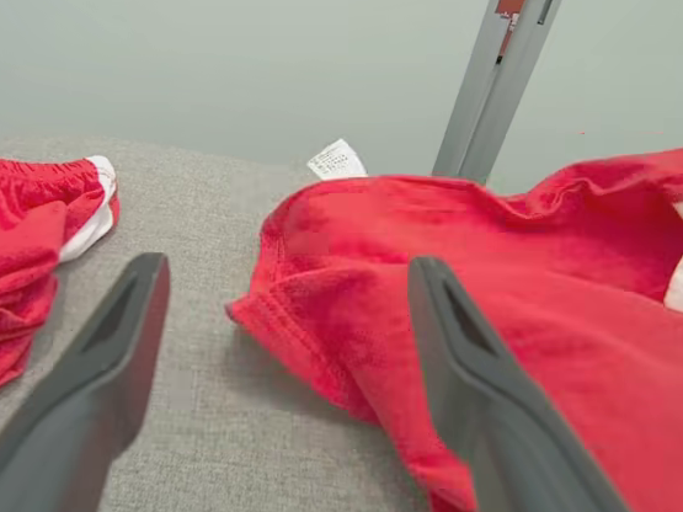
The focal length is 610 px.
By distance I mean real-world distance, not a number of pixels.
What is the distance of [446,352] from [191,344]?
20.0 centimetres

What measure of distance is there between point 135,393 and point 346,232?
0.23 meters

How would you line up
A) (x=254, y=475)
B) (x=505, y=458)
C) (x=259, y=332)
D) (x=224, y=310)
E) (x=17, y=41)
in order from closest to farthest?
(x=505, y=458) → (x=254, y=475) → (x=259, y=332) → (x=224, y=310) → (x=17, y=41)

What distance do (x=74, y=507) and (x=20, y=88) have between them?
2.564 feet

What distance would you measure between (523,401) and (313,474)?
16.8 centimetres

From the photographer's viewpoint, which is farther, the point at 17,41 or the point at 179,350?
the point at 17,41

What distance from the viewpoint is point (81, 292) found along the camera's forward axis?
280mm

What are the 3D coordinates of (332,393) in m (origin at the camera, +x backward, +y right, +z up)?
(-0.255, -0.004, -0.058)

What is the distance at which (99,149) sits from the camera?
16.92 inches

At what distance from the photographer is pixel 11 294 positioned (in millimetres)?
227

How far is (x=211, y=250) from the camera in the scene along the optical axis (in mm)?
334

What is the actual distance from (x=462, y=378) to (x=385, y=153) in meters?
0.72

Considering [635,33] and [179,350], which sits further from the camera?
[635,33]

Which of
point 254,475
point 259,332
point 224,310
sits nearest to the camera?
point 254,475

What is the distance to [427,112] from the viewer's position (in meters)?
0.76

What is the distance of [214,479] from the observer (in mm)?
218

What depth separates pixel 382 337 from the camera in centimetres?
24.1

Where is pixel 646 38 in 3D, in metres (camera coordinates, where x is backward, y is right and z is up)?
(-0.728, 0.350, 0.252)

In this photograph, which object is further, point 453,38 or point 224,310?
point 453,38

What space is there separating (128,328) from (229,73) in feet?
2.25

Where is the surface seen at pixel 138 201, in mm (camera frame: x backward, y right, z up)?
(-363, -127, 34)

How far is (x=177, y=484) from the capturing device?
0.699 ft

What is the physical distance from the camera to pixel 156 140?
29.70 inches
